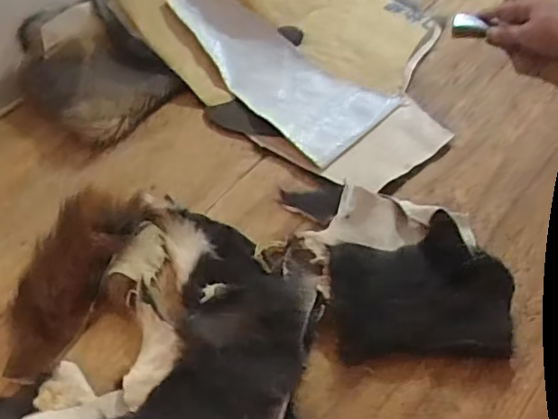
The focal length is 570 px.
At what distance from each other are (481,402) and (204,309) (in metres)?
0.210

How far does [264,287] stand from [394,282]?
10.2 centimetres

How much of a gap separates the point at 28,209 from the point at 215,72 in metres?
0.240

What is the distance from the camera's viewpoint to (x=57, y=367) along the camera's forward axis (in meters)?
0.421

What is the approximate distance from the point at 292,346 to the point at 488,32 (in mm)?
454

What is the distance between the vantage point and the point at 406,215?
48.6 centimetres

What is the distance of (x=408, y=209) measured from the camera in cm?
47.6

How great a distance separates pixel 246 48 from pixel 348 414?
1.366 ft

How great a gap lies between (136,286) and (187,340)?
0.294ft

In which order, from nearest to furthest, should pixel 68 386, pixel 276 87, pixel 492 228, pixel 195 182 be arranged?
pixel 68 386 → pixel 492 228 → pixel 195 182 → pixel 276 87

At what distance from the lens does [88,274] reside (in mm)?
449

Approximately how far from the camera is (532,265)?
463mm

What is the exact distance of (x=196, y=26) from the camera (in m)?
0.637

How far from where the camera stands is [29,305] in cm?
42.8

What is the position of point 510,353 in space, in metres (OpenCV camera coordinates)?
(0.171, 0.106, 0.418)

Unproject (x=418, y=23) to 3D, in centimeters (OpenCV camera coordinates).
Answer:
(16.1, -21.4, 65.2)

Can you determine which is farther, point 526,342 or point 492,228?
point 492,228

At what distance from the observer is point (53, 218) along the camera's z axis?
1.711 feet

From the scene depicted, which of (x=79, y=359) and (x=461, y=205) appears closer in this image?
(x=79, y=359)

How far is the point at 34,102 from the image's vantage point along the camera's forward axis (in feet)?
2.021

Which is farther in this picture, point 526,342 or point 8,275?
point 8,275

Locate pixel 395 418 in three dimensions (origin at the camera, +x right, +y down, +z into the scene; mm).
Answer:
(81, 145, 393)

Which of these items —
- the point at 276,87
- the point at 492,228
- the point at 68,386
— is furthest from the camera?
the point at 276,87
